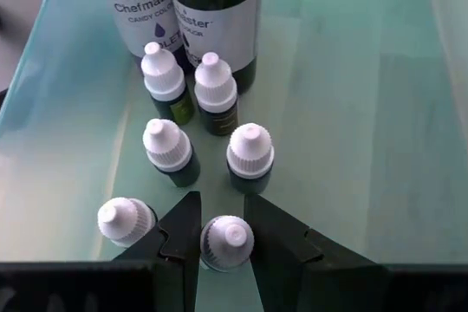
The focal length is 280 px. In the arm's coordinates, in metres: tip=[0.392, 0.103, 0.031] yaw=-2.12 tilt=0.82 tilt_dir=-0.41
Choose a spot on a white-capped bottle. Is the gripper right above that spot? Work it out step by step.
White-capped bottle: at (250, 154)
Spot straight below the gripper: (231, 222)
Error right in the image ≈ 0.009 m
Error up in the image ≈ 0.012 m
Image right, in the arm's axes = (cos(yaw), sin(yaw)) = (cos(-2.12), sin(-2.12)) = (-0.522, -0.853)
Image up, in the arm's axes = (-sin(yaw), cos(yaw)) = (0.853, -0.522)
Move = error right × image right + error up × image up = 0.009 × (-0.522, -0.853) + 0.012 × (0.853, -0.522) = (0.006, -0.014) m
New position = tip + move = (0.392, 0.103) + (0.006, -0.014) = (0.398, 0.089) m
Length of the move = √(0.006² + (-0.014)²) = 0.015 m
Lined up (within 0.02 m)? 0.015 < 0.02, so yes
